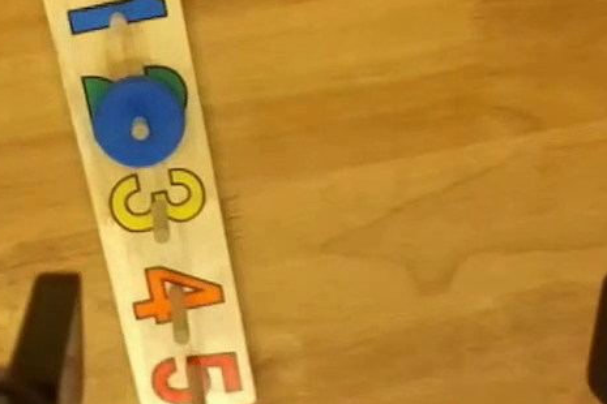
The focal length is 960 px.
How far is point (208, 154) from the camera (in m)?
0.400
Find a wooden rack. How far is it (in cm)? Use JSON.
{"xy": [142, 254], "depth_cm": 41.1}
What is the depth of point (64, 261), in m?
0.420
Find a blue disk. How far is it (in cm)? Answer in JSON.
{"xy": [120, 144], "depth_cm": 38.4}
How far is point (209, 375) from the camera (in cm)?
43.4
